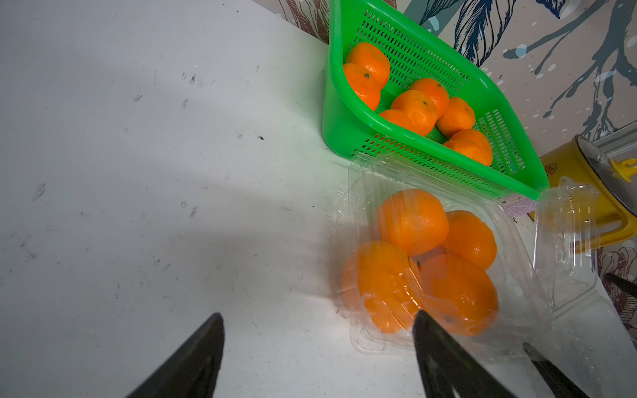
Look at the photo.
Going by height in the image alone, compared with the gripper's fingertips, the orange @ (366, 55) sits higher.
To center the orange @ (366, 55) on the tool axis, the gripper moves 7 centimetres right and 11 centimetres up.
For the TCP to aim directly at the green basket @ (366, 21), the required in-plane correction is 8 centimetres right and 16 centimetres up.
